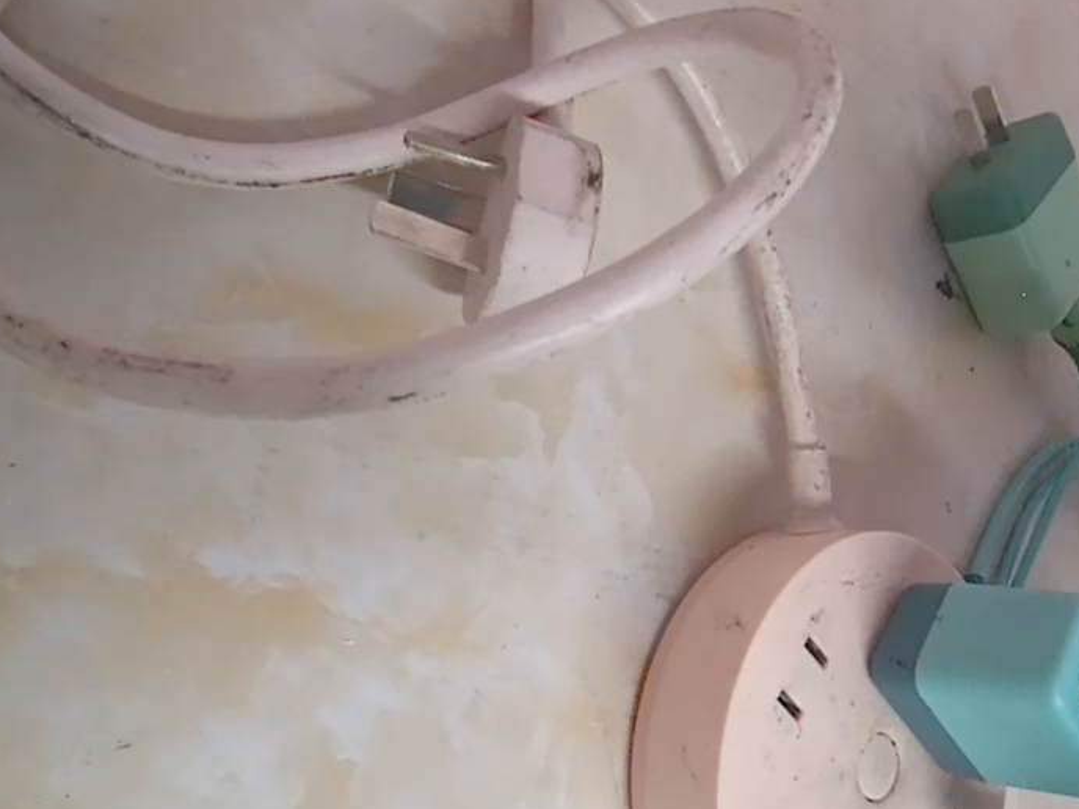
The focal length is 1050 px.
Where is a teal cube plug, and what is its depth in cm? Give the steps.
Location: (1009, 676)
Endpoints: (995, 784), (1022, 590)
Size in the image = √((1022 - 995)² + (784 - 590)²) = 196 px
True size ≈ 4.2 cm
Depth = focal length · true size / size in the image = 1050 · 4.2 / 196 = 22.5 cm
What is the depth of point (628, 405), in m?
0.232
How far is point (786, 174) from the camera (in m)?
0.141
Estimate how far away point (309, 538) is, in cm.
18.6
